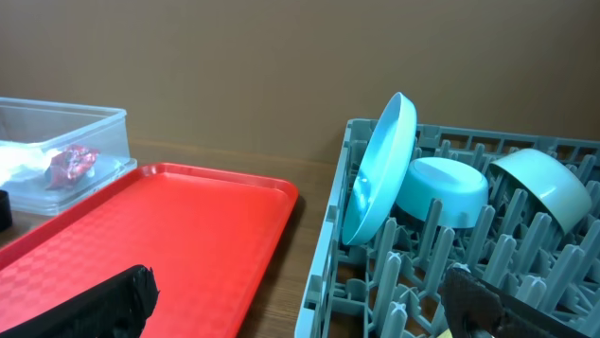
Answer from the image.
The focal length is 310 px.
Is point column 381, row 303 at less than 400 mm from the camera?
Yes
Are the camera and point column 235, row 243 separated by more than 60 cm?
No
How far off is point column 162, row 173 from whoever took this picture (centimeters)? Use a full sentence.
The estimated depth of point column 162, row 173 from the camera is 56 cm.
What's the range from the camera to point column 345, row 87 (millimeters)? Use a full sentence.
The estimated depth of point column 345, row 87 from the camera is 570 mm.
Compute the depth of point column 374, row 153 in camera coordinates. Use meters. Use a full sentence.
In camera coordinates, point column 374, row 153 has a depth of 0.43 m.
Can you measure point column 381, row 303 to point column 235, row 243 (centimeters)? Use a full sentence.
Point column 235, row 243 lies at a distance from point column 381, row 303 of about 20 cm.
